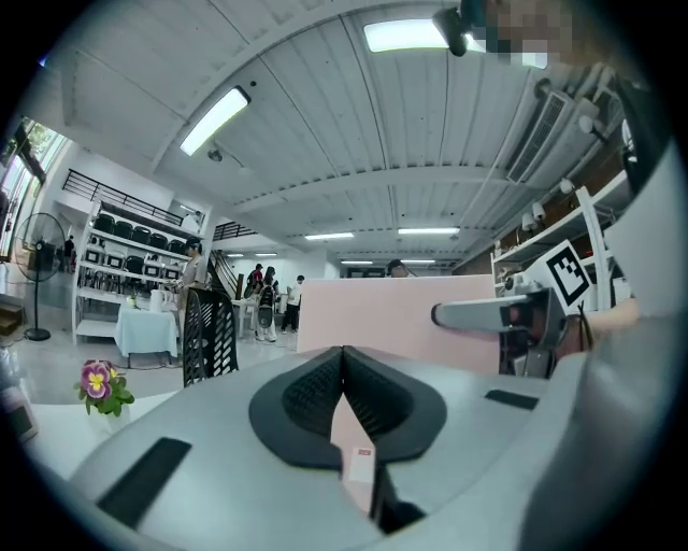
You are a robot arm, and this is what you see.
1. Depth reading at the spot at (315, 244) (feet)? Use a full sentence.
From the lens, the spot at (315, 244) is about 15.5 feet away.
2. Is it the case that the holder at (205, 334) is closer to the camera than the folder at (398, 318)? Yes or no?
no
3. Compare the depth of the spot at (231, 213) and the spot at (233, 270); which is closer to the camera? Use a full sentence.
Of the spot at (231, 213) and the spot at (233, 270), the camera is closer to the spot at (231, 213).
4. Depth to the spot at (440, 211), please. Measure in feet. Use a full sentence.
The range from the camera to the spot at (440, 211) is 9.2 feet.
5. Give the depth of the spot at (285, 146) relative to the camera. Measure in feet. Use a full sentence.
In this image, the depth of the spot at (285, 146) is roughly 5.7 feet.
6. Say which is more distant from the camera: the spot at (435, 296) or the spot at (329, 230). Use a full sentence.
Of the spot at (435, 296) and the spot at (329, 230), the more distant from the viewpoint is the spot at (329, 230).
